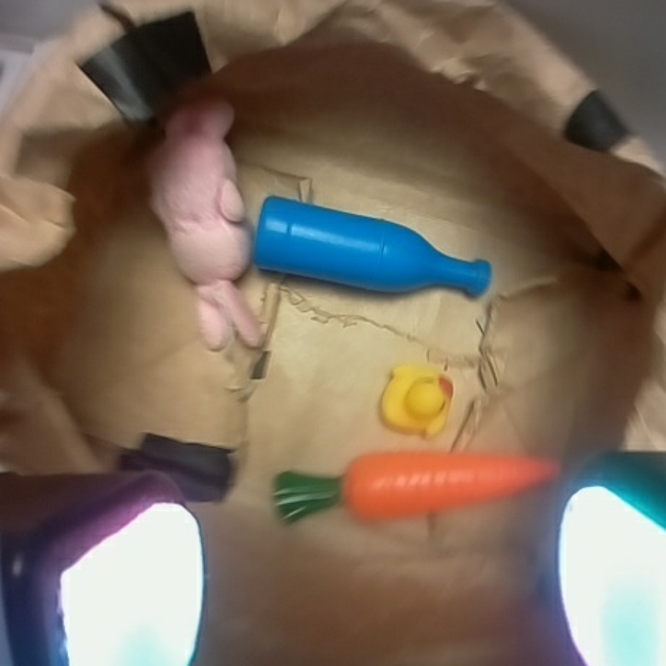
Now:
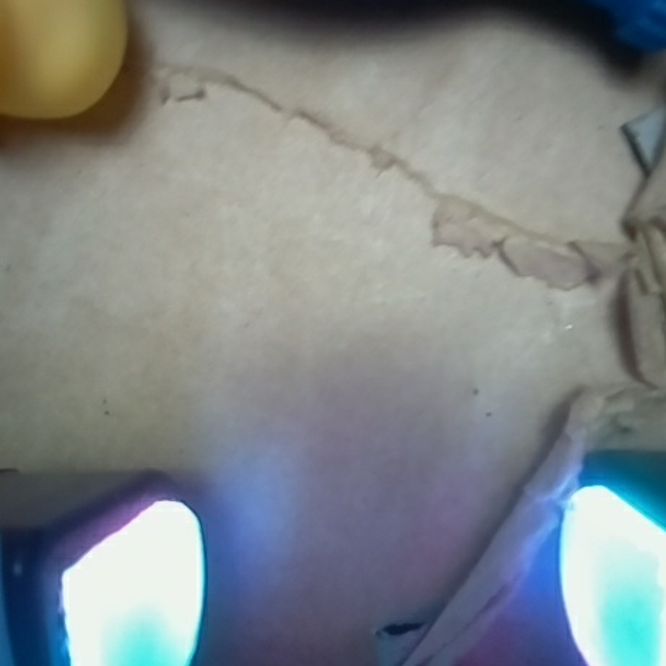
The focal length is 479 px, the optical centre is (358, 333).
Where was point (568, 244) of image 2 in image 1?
[464, 357]
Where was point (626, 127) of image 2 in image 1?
[477, 321]
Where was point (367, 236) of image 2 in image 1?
[408, 360]
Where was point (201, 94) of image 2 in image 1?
[355, 323]
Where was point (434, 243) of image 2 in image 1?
[428, 361]
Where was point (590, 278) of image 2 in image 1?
[471, 365]
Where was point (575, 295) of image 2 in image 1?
[468, 371]
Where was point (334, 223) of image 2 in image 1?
[399, 358]
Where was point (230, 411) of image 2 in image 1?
[376, 415]
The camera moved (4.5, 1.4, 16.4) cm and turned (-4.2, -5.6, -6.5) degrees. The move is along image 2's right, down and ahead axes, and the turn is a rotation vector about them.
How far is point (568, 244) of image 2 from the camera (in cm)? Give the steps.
In image 1: (464, 357)
Lens distortion: small
Corrected for the turn = (464, 357) rotated by (4.2, 5.6, 6.5) degrees = (513, 337)
Parallax in y = 337 - 244 = 93 px
Pixels from centre = 337 - 333 = 4 px
Depth = (focal length · move down - pixels from centre · move ahead) / parallax = (479 · 1.4 - 4 · 16.4) / 93 = (670.6 - 65.6) / 93 = 605 / 93 = 6.5 cm
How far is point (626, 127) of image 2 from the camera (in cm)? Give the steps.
In image 1: (477, 321)
Lens distortion: too large to triangulate
Depth ≈ 6.5 cm
